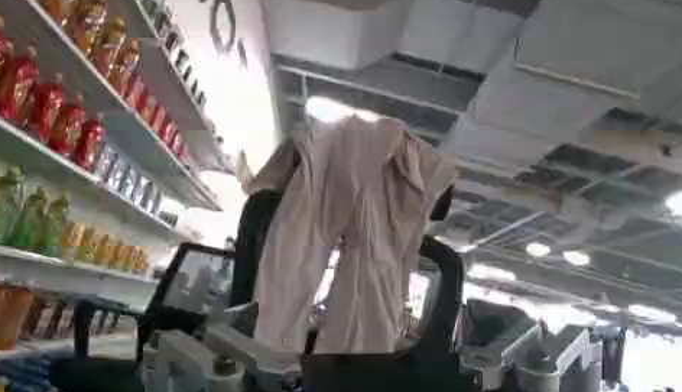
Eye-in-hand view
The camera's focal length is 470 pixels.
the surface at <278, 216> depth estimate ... 70.8 cm.
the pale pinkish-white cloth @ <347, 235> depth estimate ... 73.8 cm.
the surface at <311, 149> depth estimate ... 72.9 cm.
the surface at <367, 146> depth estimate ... 76.6 cm.
